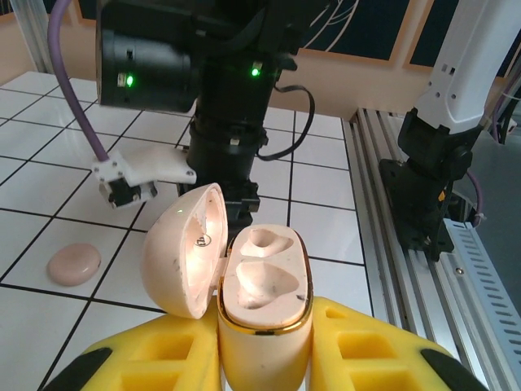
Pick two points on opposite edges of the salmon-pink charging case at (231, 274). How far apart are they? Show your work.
Actual size ≈ 4.9 cm
Endpoints: (171, 206), (307, 359)
Apparent size = √((307 - 171)² + (359 - 206)²) = 205 px
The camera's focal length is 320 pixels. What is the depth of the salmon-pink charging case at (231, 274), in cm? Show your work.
Depth = focal length · actual size / apparent size = 320 · 4.9 / 205 = 7.6 cm
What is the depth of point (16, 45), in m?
0.673
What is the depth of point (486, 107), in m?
0.688
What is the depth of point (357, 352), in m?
0.071
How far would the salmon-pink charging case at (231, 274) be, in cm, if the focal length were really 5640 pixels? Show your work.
Depth = focal length · actual size / apparent size = 5640 · 4.9 / 205 = 134.8 cm
